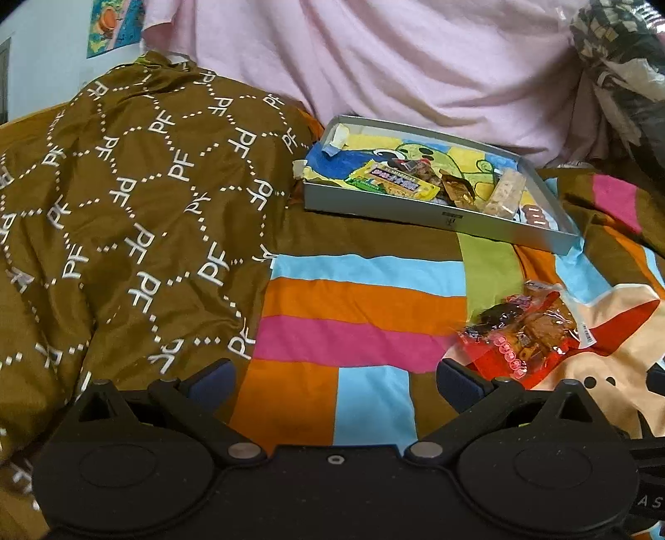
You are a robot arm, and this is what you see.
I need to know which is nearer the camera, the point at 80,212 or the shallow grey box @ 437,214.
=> The point at 80,212, I think.
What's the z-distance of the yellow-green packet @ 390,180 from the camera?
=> Looks like 365 mm.
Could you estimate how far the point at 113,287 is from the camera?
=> Roughly 222 mm.
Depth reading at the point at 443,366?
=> Its depth is about 128 mm.
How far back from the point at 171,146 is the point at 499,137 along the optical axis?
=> By about 174 mm.
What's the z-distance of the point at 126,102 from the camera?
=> 270 mm, roughly.
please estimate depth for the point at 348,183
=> 386 mm.
